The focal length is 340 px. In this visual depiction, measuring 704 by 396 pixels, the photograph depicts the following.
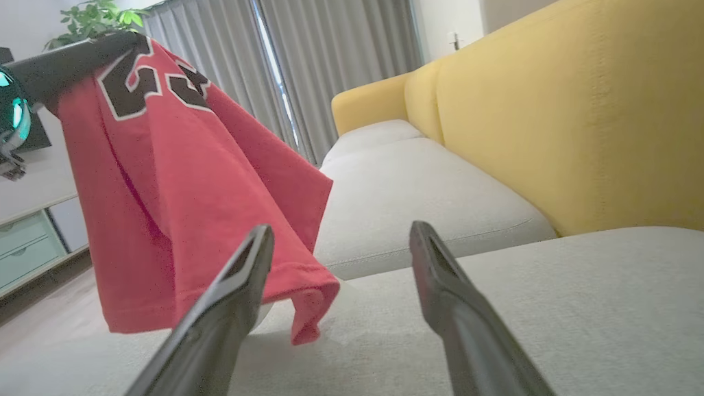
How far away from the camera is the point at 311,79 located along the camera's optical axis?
352.9 centimetres

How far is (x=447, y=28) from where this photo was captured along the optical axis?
2256 millimetres

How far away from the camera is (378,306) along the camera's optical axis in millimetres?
372

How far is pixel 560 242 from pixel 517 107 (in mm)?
362

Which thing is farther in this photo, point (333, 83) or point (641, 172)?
point (333, 83)

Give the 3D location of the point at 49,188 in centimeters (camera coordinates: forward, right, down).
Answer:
(229.3, -218.2, -7.4)

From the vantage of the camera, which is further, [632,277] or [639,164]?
[639,164]

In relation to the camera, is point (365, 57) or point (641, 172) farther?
point (365, 57)

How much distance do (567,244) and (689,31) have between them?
324 millimetres

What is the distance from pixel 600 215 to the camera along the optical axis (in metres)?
0.538

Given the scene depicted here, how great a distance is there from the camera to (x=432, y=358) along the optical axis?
280 millimetres

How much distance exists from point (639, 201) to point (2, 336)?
2410mm

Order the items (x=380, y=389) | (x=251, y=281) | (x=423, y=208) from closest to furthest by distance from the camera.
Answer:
(x=251, y=281) < (x=380, y=389) < (x=423, y=208)

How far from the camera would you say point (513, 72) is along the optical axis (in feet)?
2.288

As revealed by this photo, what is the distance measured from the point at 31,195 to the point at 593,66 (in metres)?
3.044

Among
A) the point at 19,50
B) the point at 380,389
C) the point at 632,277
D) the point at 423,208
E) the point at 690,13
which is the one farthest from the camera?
the point at 19,50

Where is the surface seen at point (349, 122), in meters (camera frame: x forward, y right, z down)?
(2.793, -0.019, -0.621)

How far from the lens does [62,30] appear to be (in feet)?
8.783

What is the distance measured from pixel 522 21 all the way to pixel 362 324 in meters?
0.738

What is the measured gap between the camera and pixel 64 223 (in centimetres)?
199.2

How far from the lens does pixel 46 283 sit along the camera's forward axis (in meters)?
2.079

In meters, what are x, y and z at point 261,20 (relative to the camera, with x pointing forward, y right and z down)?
(3.398, -0.913, -1.795)

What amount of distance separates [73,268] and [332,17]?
3102 mm
